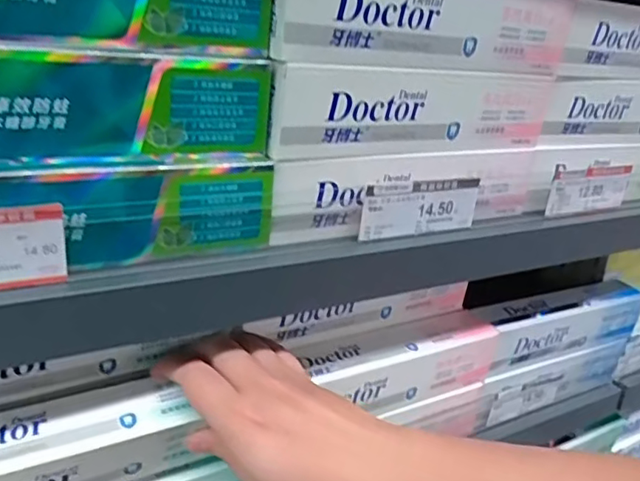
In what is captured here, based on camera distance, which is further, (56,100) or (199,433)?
(199,433)

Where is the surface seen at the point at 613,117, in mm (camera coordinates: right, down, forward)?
(254, -106, 504)

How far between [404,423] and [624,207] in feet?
0.92

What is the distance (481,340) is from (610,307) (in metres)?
0.18

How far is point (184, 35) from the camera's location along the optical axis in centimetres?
30.2

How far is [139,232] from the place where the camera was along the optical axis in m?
0.32

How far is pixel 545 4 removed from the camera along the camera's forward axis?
40.7cm

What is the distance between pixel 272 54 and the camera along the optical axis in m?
0.33

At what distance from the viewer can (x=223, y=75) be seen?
31.4 cm

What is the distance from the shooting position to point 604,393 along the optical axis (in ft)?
2.14

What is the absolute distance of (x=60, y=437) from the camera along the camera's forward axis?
339mm

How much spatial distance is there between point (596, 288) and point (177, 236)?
0.49 metres

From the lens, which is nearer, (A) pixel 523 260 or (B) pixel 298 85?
(B) pixel 298 85

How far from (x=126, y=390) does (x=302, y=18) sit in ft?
0.82

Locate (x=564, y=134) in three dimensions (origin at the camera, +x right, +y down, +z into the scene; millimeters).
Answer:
(202, -88, 482)

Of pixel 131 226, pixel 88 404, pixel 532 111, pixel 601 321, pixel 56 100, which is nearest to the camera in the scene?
pixel 56 100

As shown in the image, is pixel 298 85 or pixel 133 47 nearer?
pixel 133 47

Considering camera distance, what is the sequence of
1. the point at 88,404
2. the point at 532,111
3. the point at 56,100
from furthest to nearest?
the point at 532,111 → the point at 88,404 → the point at 56,100

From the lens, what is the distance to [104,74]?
286mm

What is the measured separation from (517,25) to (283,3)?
0.574 feet

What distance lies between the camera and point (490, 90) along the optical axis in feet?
1.35

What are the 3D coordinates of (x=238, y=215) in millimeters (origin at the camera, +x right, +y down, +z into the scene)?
(-48, -15, 344)

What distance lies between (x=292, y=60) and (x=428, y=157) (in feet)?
0.42
